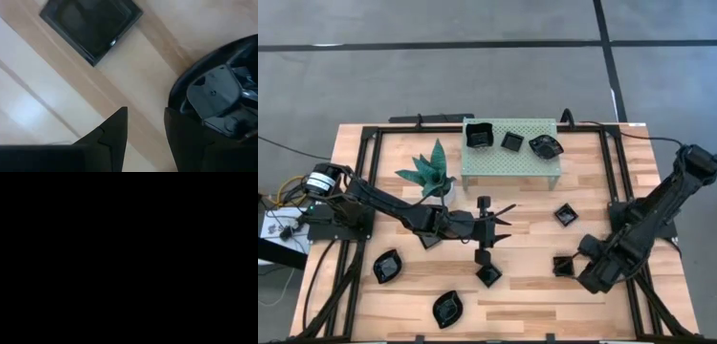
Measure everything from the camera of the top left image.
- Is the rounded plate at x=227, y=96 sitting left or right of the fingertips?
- Right
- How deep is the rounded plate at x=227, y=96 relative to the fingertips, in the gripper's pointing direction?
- About 19 millimeters
